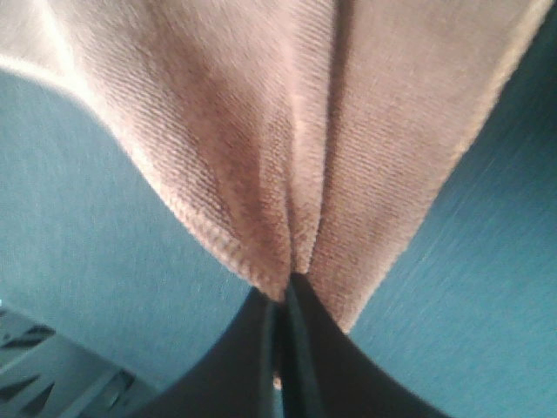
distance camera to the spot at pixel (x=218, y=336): 10.1 inches.
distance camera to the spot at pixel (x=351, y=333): 8.8 inches.
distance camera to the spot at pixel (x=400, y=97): 5.8 inches.
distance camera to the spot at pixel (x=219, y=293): 9.4 inches.
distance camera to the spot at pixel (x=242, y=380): 2.7 inches.
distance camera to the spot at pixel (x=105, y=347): 11.5 inches.
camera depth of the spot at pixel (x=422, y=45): 5.6 inches.
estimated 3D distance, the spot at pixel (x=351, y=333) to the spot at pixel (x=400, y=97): 5.1 inches.
